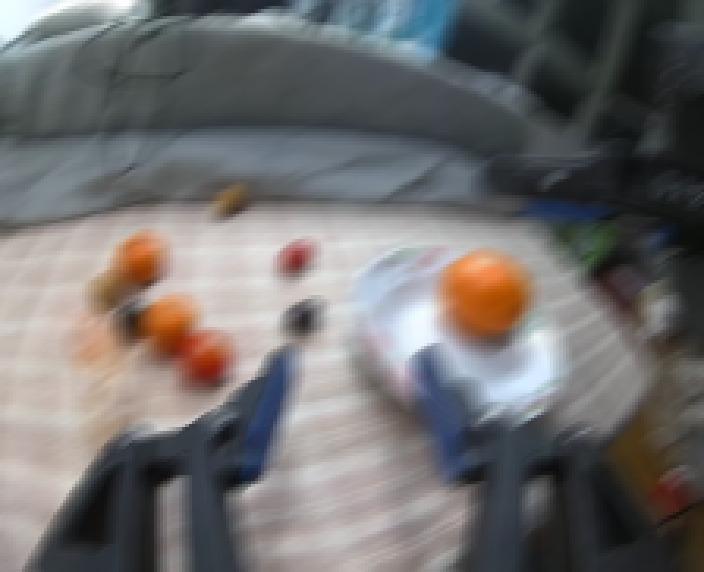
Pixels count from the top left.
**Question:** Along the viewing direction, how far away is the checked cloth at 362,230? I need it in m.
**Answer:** ~0.351 m.

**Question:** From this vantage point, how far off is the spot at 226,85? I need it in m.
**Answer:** ~0.279 m.

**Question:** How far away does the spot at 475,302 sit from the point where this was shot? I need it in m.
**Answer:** ~0.230 m.

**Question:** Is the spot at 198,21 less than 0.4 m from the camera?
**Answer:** Yes.

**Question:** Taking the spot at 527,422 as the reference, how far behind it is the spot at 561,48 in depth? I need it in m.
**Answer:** ~0.845 m.

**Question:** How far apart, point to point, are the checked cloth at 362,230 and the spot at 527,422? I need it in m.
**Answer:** ~0.256 m.

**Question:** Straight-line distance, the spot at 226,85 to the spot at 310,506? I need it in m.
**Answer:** ~0.380 m.

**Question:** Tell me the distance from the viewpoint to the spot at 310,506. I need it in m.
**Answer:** ~0.142 m.

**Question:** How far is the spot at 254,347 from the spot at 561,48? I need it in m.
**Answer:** ~1.857 m.

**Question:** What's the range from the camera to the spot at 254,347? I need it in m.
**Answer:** ~0.211 m.

